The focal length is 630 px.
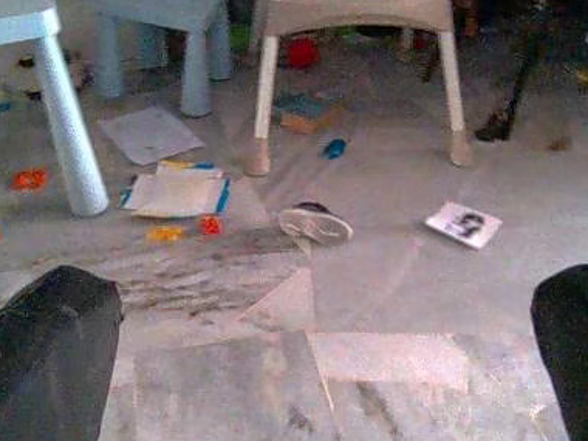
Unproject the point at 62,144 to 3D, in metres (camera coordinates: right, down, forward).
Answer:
(-0.459, -0.148, 1.238)

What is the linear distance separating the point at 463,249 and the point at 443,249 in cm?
4.1

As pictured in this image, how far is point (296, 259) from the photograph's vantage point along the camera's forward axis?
1241 mm

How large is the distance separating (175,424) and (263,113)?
787 millimetres

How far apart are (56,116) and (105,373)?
3.978 feet

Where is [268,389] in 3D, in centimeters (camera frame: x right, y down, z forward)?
(-4.1, 27.2, 99.1)

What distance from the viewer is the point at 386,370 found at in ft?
3.37

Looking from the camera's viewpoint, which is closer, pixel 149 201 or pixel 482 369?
pixel 482 369

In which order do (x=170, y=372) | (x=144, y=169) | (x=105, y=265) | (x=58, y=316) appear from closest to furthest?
(x=58, y=316)
(x=170, y=372)
(x=105, y=265)
(x=144, y=169)

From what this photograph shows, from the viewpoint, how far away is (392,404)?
974mm

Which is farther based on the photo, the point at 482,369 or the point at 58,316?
the point at 482,369

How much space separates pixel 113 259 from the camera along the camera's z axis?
1230 mm

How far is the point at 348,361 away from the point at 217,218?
459 millimetres

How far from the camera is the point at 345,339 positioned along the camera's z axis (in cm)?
107.8

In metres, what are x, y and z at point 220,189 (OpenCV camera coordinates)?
(-0.166, -0.067, 1.419)

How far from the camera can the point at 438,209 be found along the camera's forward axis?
1381mm

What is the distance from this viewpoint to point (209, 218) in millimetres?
1337

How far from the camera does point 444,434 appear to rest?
936 mm

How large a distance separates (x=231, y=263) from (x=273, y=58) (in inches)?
20.39

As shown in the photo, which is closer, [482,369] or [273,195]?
[482,369]

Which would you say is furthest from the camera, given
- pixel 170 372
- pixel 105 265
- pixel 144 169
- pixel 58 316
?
pixel 144 169

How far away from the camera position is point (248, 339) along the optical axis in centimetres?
107.3

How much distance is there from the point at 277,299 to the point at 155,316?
224 millimetres
